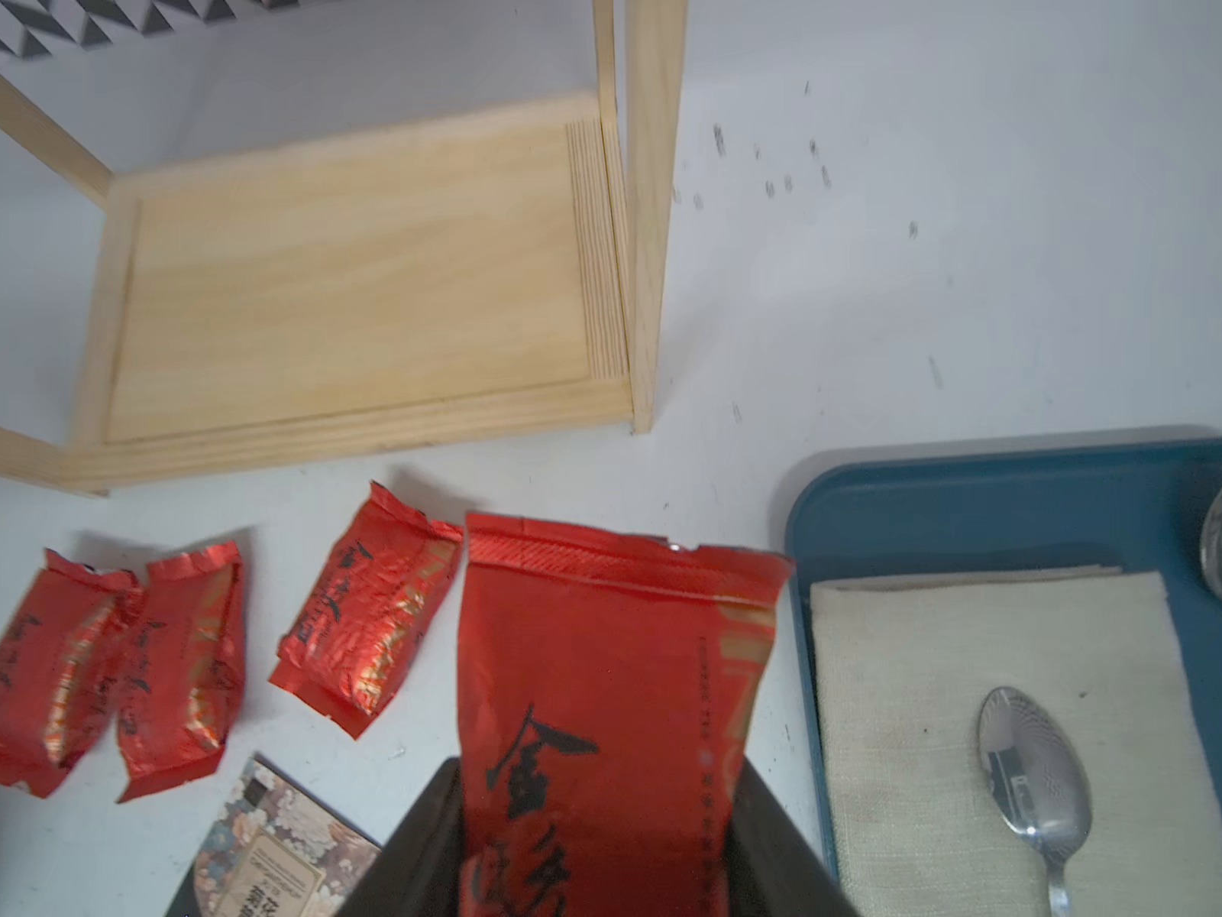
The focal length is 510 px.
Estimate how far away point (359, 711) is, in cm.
22.6
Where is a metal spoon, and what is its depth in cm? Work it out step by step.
Location: (1034, 770)
Opposite edges: (1003, 817), (1084, 776)
Size in pixels = √((1084 - 1003)² + (817 - 776)²) = 91 px
True size ≈ 3.7 cm
Depth = focal length × true size / size in pixels = 510 × 3.7 / 91 = 20.7 cm
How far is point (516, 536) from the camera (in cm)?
7.9
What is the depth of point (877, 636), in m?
0.216
